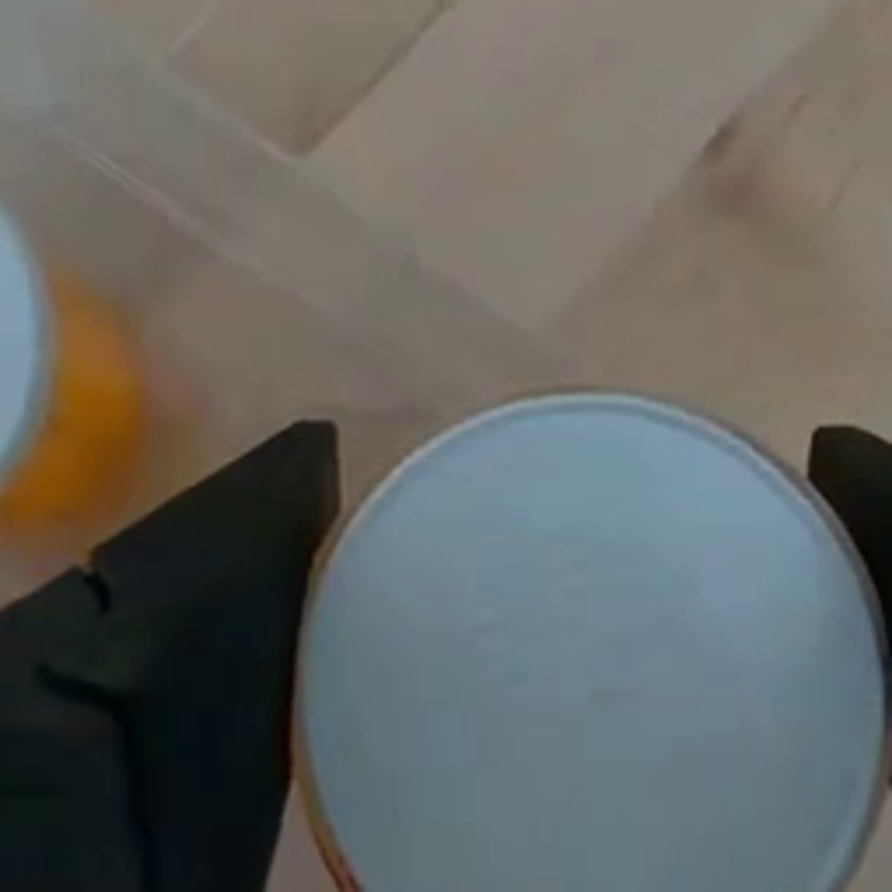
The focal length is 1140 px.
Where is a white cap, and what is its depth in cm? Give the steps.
Location: (596, 673)
Edges: (302, 650), (879, 650)
Apparent size = 879 - 302 = 577 px
True size ~ 4.1 cm
Depth = focal length * true size / apparent size = 1140 * 4.1 / 577 = 8.1 cm
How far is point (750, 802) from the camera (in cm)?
7.9
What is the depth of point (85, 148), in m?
0.184
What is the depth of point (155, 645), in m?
0.064
